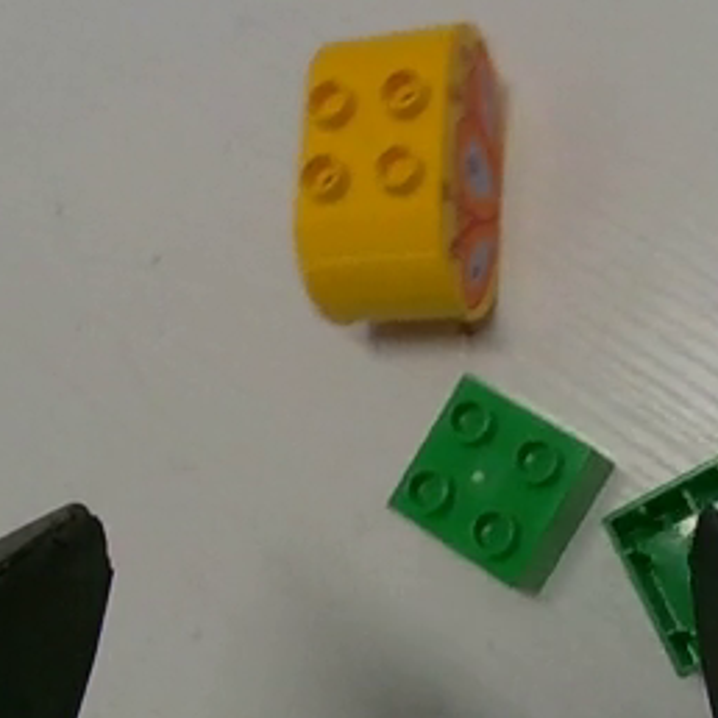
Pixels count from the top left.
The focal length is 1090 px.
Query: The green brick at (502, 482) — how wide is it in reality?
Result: 1.3 in
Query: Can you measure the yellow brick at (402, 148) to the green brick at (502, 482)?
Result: 2.6 in
